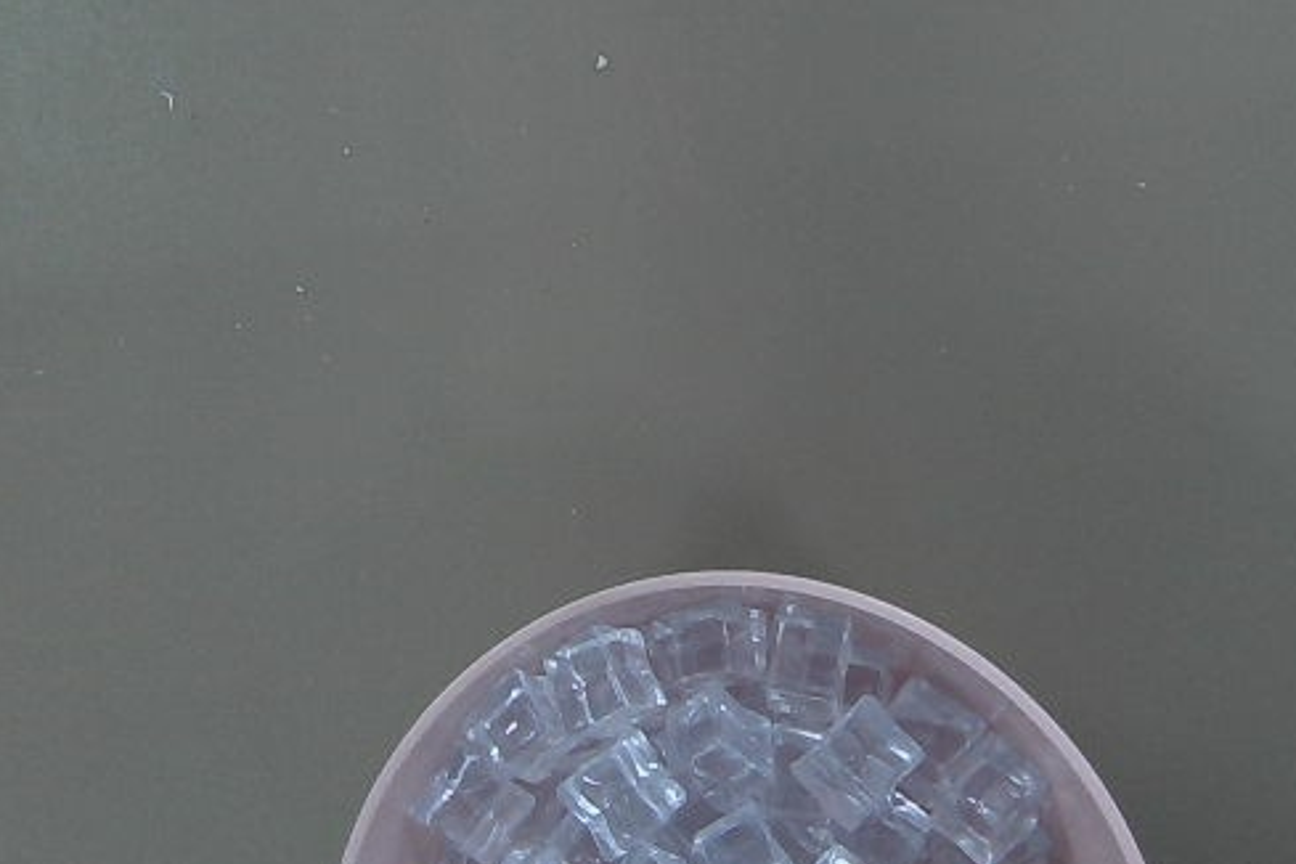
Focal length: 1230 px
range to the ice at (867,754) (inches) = 12.5
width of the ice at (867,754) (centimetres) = 2.9
